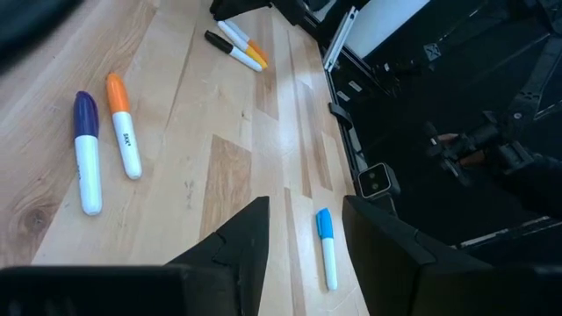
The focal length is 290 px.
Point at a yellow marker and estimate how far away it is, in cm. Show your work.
Pixel: (237, 39)
Endpoints: (218, 23), (266, 67)
Size in the image = √((266 − 218)² + (67 − 23)²) = 65 px
Actual size ≈ 8.8 cm
Distance from the camera = focal length × actual size / size in the image = 290 × 8.8 / 65 = 39.3 cm
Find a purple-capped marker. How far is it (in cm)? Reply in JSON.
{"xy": [86, 121], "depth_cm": 18.5}
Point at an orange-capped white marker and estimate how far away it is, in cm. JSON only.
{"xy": [118, 97], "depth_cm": 21.2}
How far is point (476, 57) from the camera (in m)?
2.109
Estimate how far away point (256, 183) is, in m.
0.284
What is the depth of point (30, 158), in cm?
16.4
